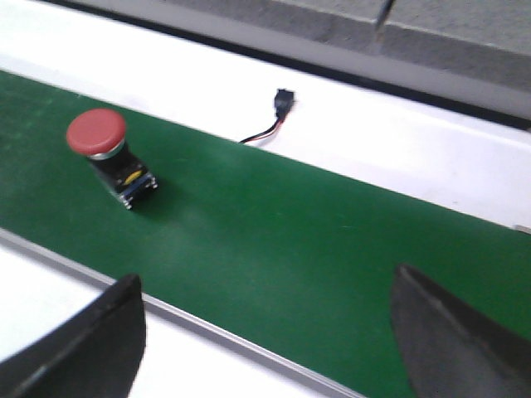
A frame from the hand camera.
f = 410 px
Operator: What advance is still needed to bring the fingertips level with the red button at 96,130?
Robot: 160 mm
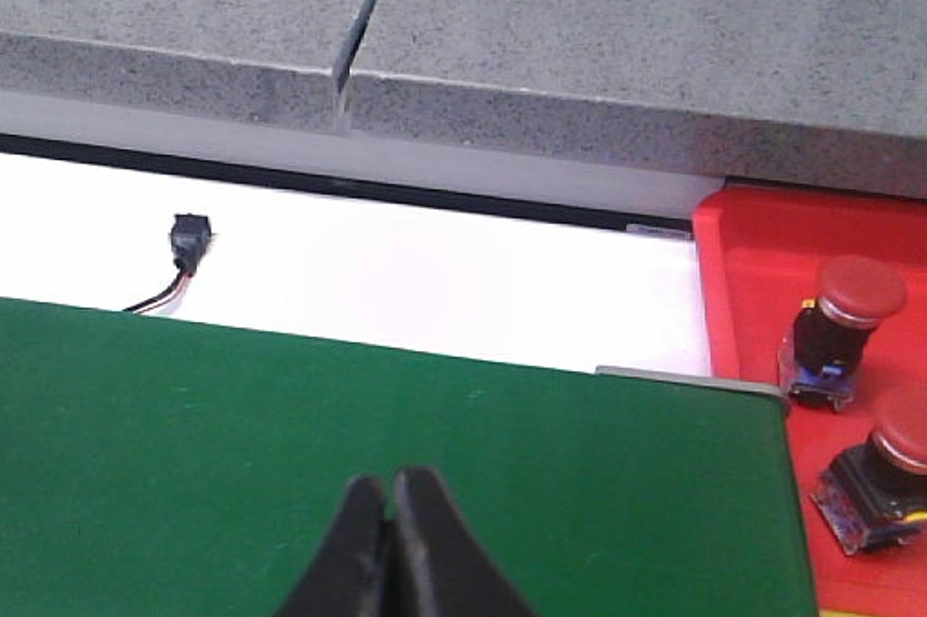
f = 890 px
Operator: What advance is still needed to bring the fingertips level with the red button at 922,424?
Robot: 217 mm
